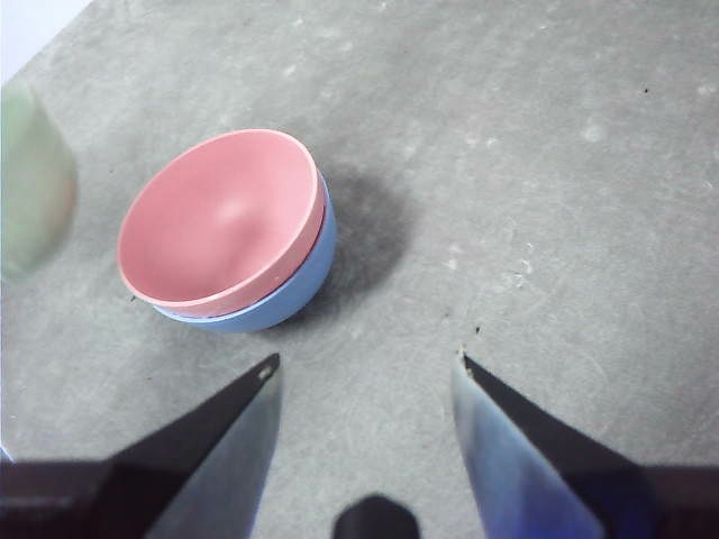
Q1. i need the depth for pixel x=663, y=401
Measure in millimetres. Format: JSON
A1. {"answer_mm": 290}

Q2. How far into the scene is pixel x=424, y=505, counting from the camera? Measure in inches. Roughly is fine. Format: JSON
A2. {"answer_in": 12}

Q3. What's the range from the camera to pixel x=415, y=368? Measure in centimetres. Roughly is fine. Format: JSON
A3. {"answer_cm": 34}

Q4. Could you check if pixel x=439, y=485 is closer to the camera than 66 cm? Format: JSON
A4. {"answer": true}

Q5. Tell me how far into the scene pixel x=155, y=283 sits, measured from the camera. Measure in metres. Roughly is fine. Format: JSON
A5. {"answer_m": 0.35}

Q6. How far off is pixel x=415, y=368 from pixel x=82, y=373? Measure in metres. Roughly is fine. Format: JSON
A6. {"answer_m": 0.28}

